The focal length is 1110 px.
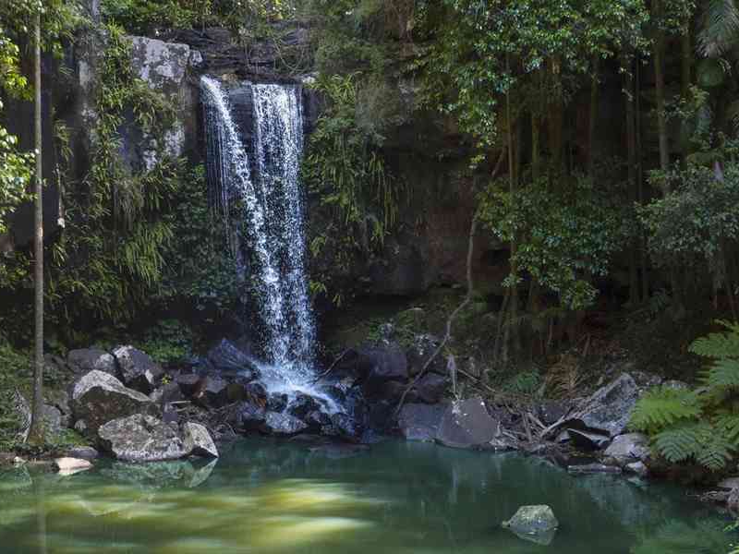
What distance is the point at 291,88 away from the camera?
18797 millimetres

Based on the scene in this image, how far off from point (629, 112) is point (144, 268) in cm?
771

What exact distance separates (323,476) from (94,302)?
19.3 ft

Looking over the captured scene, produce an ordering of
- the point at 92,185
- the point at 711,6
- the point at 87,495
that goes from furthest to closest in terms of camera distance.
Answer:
the point at 92,185, the point at 711,6, the point at 87,495

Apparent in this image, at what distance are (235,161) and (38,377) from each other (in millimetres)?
5772

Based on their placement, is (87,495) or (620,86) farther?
(620,86)

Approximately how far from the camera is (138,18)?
19726 mm

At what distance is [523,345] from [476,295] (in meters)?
1.24

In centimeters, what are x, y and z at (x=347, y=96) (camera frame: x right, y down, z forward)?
(-37, -297, 1822)

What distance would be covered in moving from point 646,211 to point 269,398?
234 inches

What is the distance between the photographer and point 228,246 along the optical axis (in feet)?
59.8

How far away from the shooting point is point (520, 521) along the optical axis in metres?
10.3

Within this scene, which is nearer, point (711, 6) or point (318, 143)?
point (711, 6)

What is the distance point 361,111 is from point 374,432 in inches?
203

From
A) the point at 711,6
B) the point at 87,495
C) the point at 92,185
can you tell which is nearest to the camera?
the point at 87,495

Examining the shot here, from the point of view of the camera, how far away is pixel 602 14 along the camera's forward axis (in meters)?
13.6

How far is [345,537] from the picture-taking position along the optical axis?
384 inches

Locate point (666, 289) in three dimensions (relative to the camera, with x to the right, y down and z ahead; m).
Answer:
(4.35, 0.18, 16.74)

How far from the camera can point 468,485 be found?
12.6 m

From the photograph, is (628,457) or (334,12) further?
(334,12)

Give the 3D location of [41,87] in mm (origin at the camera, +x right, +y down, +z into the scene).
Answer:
(-4533, -2620, 14948)

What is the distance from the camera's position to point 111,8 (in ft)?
61.1

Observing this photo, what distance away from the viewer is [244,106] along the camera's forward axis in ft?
60.7
